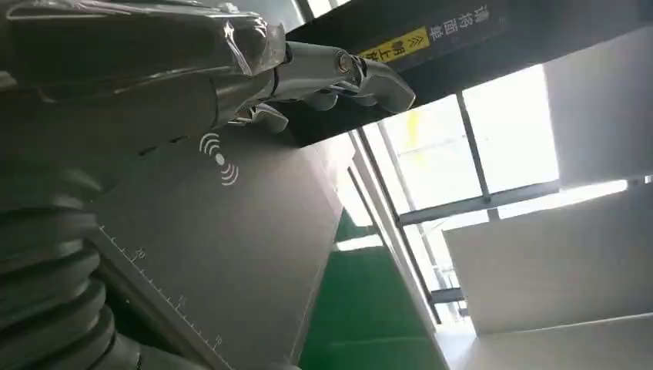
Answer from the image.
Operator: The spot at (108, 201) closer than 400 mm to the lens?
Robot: yes
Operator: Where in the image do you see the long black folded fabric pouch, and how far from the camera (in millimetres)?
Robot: I'd need a view that shows the long black folded fabric pouch, and this one doesn't.
